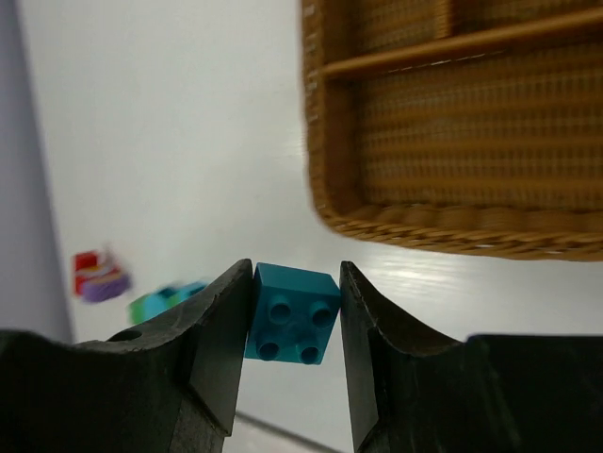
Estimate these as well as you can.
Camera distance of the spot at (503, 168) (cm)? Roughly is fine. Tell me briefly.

From the lens, the spot at (503, 168) is about 27 cm away.

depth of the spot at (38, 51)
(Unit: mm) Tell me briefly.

The range from the camera to the spot at (38, 51) is 617 mm.

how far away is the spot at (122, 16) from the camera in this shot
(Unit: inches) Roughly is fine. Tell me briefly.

Relative to the camera, the spot at (122, 16) sits at a depth of 19 in.

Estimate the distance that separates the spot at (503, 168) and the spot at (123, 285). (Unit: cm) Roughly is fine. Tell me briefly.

The distance of the spot at (503, 168) from the spot at (123, 285) is about 54 cm.

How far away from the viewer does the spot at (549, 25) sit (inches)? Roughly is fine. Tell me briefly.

The spot at (549, 25) is at a depth of 8 in.

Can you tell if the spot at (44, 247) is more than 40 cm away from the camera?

Yep

